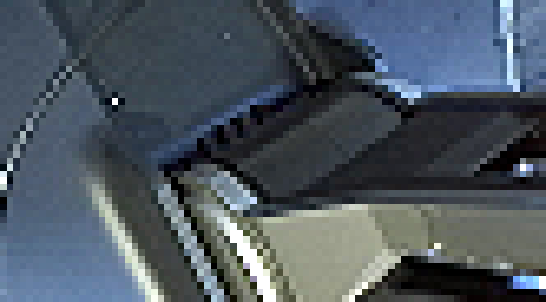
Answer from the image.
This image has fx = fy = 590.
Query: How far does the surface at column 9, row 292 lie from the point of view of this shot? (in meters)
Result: Approx. 0.362 m.
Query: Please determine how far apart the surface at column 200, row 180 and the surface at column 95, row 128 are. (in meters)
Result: Approx. 0.092 m.
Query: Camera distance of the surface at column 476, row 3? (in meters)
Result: Approx. 0.606 m.
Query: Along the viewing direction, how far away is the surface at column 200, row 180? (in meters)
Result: Approx. 0.373 m.
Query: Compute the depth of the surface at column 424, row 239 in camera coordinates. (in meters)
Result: Approx. 0.270 m.
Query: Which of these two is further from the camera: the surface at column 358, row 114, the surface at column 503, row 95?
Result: The surface at column 358, row 114.
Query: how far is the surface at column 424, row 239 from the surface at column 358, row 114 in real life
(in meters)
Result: Approx. 0.155 m.
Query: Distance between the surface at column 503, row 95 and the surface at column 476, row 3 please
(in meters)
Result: Approx. 0.283 m.
